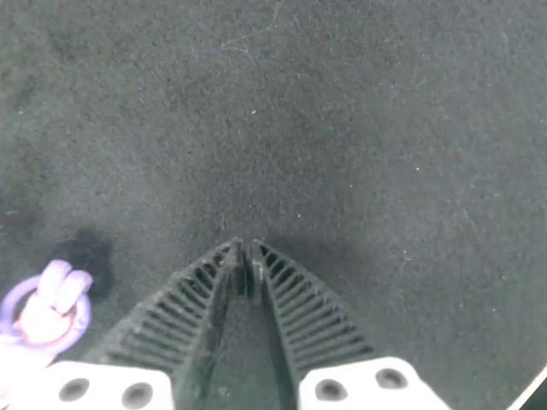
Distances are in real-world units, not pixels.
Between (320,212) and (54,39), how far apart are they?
12.2 cm

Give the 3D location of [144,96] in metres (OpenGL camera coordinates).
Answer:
(-0.049, 0.041, -0.153)

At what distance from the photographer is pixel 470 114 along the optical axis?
153mm

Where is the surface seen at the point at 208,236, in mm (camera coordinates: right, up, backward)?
(-24, -15, -157)

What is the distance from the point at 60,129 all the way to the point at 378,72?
0.413 feet

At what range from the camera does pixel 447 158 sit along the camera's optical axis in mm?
154

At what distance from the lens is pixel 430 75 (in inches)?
5.96

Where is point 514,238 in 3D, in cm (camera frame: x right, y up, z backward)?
(9.9, -1.6, -15.6)

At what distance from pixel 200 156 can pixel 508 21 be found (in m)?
0.131

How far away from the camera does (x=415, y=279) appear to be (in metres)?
0.156

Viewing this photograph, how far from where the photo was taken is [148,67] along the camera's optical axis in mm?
153

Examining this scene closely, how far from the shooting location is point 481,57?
5.96 inches

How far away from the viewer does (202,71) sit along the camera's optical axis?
15.3 centimetres

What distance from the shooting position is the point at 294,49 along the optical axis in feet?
0.502

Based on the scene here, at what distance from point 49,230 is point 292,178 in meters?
0.099

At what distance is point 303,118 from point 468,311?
10.2cm

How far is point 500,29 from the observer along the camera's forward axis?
0.151 metres

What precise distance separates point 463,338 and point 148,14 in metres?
0.179
